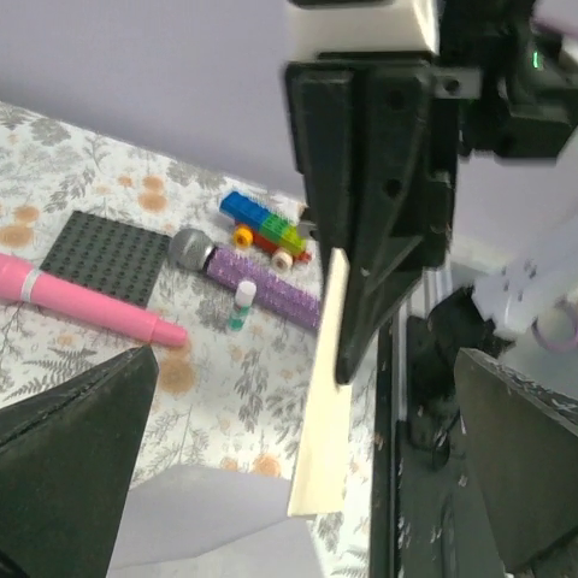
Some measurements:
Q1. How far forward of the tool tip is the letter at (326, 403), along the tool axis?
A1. 0.015m

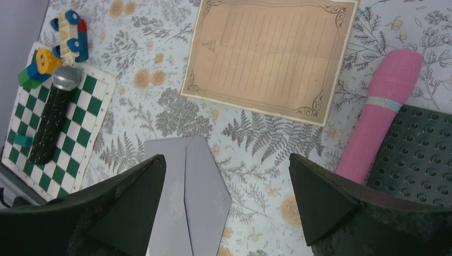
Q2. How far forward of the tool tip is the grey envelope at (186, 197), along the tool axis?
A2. 0.085m

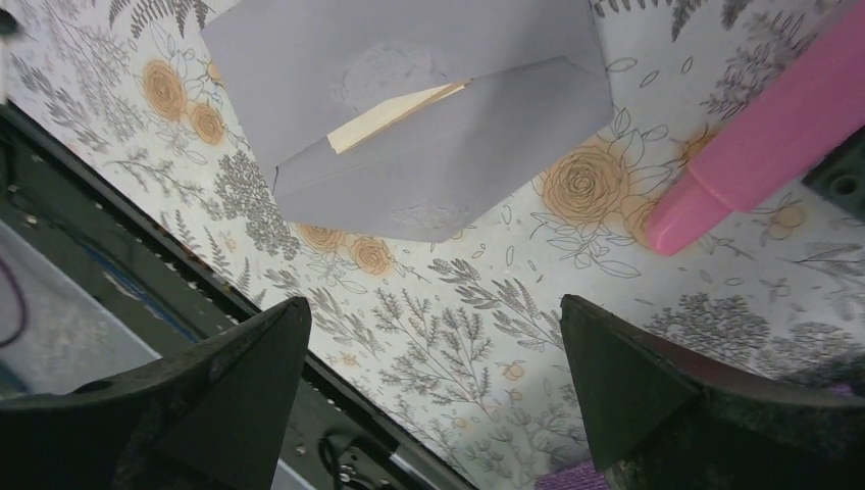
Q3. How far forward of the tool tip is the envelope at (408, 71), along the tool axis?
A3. 0.139m

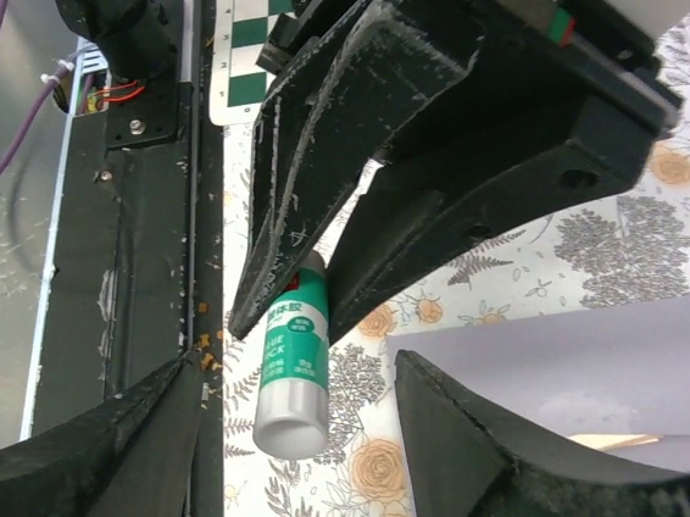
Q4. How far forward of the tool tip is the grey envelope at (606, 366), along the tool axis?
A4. 0.105m

